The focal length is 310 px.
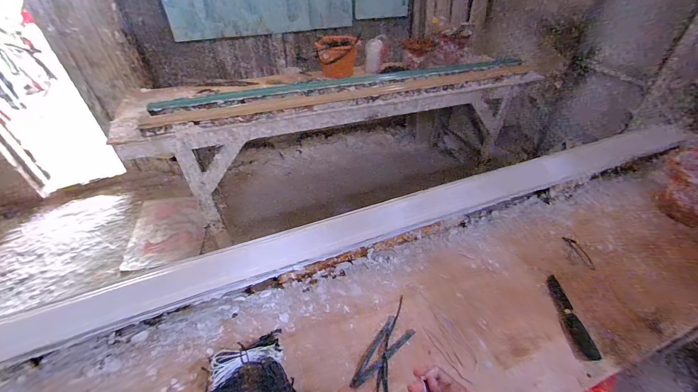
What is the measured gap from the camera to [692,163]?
1.02m

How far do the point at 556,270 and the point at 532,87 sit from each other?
5.728 ft

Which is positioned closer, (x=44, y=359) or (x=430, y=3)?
(x=44, y=359)

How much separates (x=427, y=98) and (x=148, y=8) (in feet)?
5.49

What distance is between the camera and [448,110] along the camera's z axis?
2.34 meters

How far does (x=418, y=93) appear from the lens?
1.66m

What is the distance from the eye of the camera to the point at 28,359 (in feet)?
1.95

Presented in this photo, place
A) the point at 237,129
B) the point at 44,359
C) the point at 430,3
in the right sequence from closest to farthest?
the point at 44,359, the point at 237,129, the point at 430,3

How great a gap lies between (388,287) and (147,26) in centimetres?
207.6

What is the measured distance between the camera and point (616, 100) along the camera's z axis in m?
1.69

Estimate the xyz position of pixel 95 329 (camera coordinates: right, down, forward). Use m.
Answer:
(-0.558, 0.294, 0.676)

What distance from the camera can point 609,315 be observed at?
0.73 meters

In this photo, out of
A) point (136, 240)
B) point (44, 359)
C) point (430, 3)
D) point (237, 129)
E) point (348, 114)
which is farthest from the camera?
point (430, 3)

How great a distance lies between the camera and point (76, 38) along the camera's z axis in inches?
63.47

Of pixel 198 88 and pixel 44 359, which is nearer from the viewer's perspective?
pixel 44 359

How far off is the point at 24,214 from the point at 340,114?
6.809ft

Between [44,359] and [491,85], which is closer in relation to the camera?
[44,359]

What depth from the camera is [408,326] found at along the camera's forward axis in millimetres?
682

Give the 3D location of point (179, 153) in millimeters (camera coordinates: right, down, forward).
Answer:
(-749, -189, 1359)

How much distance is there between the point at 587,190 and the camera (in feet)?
3.46

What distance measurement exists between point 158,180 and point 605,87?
288.5cm

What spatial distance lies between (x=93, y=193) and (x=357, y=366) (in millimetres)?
2323

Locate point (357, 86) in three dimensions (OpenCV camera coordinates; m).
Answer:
(0.045, -0.579, 1.613)
